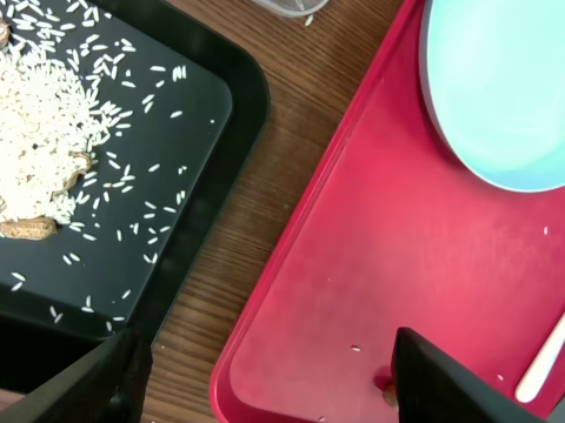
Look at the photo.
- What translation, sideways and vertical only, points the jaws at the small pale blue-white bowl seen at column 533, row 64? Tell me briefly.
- Jog 6.6in to the right and 2.0in up.
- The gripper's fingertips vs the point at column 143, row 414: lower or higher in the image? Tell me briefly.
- In the image, the gripper's fingertips appear higher than the point at column 143, row 414.
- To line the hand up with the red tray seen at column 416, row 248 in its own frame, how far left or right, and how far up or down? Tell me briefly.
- Move the gripper 3.9in to the right and 2.5in down.
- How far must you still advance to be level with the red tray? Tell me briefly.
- 6.0in ahead.
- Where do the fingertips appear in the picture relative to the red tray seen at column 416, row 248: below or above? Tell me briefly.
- The fingertips appear below the red tray seen at column 416, row 248 in the picture.
